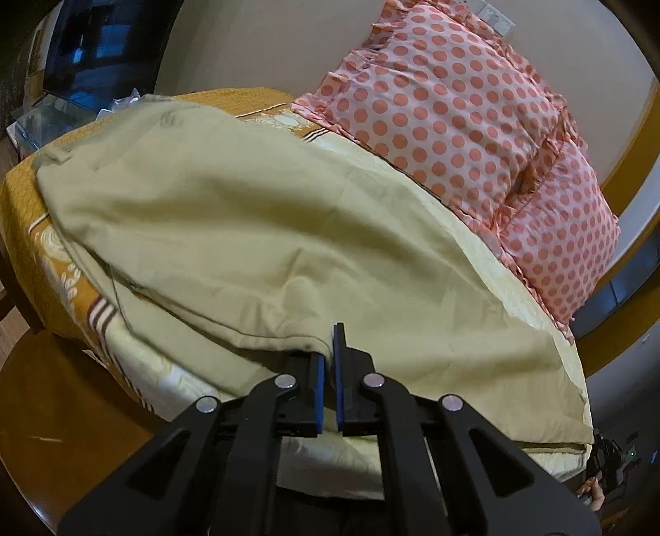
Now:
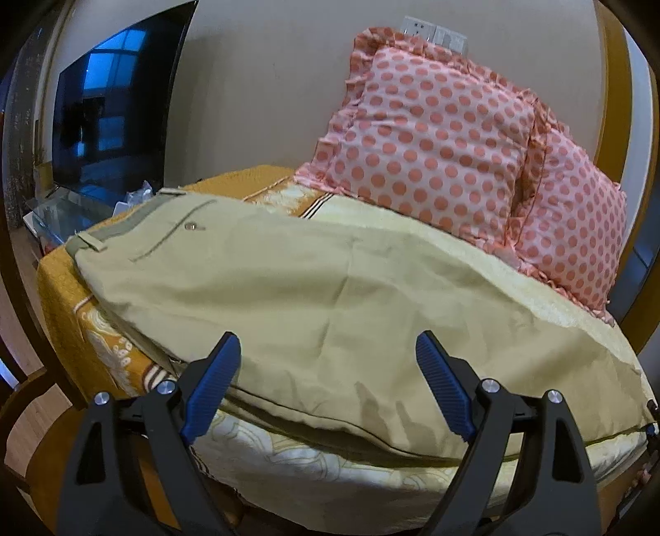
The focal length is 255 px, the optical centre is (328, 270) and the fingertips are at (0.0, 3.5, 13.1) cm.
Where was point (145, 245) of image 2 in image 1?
[112, 153]
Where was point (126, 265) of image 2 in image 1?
[87, 176]
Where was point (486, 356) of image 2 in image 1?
[452, 329]
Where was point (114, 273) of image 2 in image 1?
[72, 188]
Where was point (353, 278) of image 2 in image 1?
[341, 211]
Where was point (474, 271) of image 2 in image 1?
[458, 246]
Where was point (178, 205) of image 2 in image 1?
[159, 110]
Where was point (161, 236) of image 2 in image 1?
[133, 140]
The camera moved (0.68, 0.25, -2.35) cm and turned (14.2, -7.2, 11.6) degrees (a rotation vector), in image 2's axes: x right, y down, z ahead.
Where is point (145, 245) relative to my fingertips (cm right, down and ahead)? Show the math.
In image 1: (112, 153)
Lens distortion: too large to triangulate
Depth by eye ≈ 18.0 cm
Right of the camera ≈ -16.0 cm
Down from the camera ≈ -2.1 cm
From the fingertips = (right, down, depth) - fingertips = (-16.0, -2.1, 18.0) - (0.0, 3.5, 13.1) = (-16.0, -5.6, 4.9) cm
Would the fingertips close on that exact spot? no
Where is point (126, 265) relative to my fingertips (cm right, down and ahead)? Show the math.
In image 1: (87, 176)
Lens distortion: too large to triangulate
Depth by eye ≈ 15.0 cm
Right of the camera ≈ -15.5 cm
Down from the camera ≈ -0.4 cm
From the fingertips = (right, down, depth) - fingertips = (-15.5, -0.4, 15.0) - (0.0, 3.5, 13.1) = (-15.5, -3.9, 1.9) cm
Would the fingertips close on that exact spot? no
